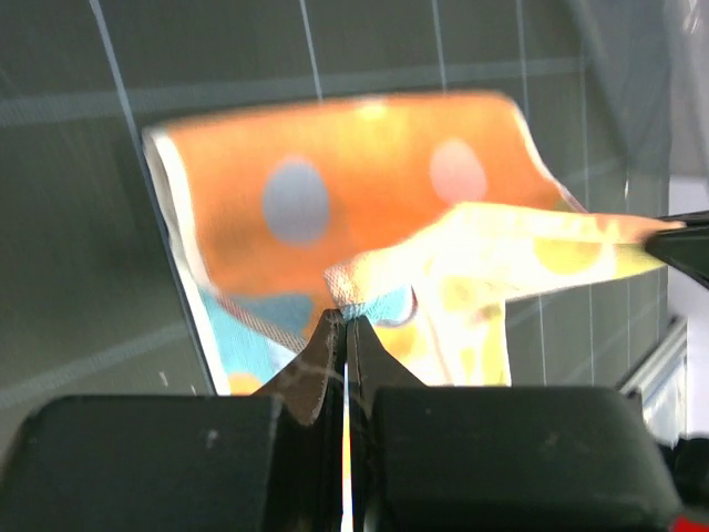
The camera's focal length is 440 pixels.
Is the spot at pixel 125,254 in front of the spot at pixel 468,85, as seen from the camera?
yes
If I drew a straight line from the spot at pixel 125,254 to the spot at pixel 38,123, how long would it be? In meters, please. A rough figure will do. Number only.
0.06
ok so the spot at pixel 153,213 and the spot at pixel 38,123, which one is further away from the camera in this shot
spot at pixel 153,213
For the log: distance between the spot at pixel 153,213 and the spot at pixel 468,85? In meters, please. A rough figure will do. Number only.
0.24
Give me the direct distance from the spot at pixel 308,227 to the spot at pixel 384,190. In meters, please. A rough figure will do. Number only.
0.06
